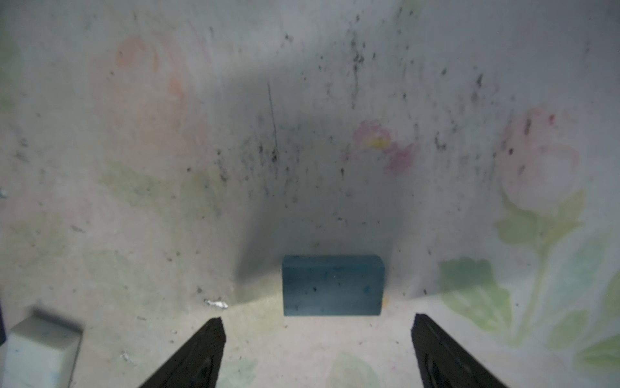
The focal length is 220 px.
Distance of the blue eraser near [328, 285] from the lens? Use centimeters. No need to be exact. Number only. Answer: 10
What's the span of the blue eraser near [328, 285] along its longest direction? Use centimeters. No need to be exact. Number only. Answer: 4
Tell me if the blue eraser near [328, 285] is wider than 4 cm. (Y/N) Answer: N
